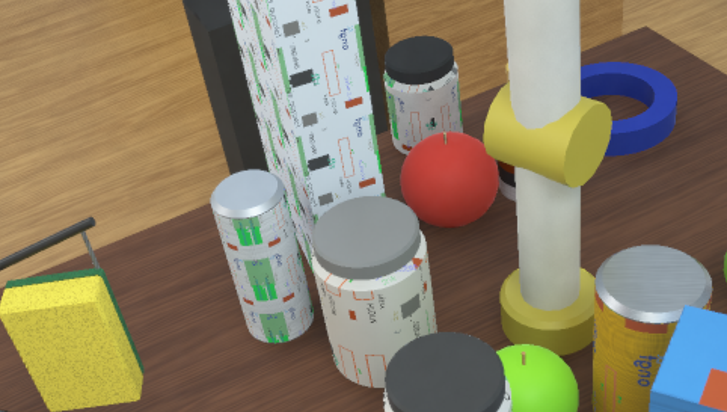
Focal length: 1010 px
Check: the jar @ (371, 284) nearer than 100 cm to camera?
Answer:
yes
Check: the surface at (694, 9) nearer than 440 cm to camera?
Answer:
yes
Check: the surface at (30, 364) nearer than 80 cm to camera?
Answer:
yes
Check: the surface at (68, 109) nearer than 100 cm to camera?
Answer:
no
Check: the surface at (495, 385) nearer than 30 cm to camera?
Answer:
no
Check: the surface at (359, 144) nearer than 140 cm to camera?
Answer:
yes
Which of the surface at (92, 373) and the surface at (147, 282) is at the front, depth-wise?
Answer:
the surface at (92, 373)
